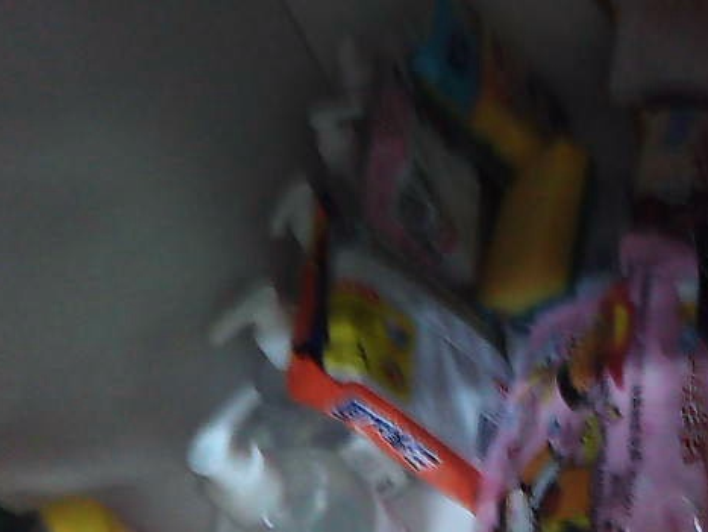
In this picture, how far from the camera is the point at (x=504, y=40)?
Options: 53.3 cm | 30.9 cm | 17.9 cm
53.3 cm
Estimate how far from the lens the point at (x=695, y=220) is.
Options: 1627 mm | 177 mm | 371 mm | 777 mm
371 mm
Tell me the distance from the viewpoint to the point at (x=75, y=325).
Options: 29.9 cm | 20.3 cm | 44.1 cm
29.9 cm
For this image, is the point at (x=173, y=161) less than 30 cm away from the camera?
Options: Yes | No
No
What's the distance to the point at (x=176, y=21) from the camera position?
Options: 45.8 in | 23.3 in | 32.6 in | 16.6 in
16.6 in
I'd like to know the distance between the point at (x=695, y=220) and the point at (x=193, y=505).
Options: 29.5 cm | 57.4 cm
29.5 cm
